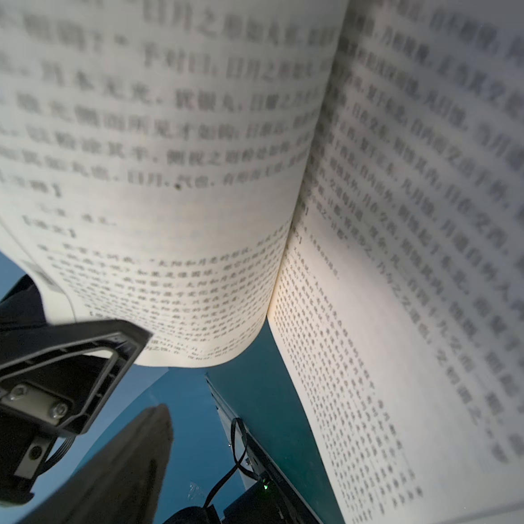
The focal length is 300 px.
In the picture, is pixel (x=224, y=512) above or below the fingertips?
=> below
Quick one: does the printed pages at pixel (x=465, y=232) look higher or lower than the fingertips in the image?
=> higher
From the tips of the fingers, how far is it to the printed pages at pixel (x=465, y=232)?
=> 74 millimeters
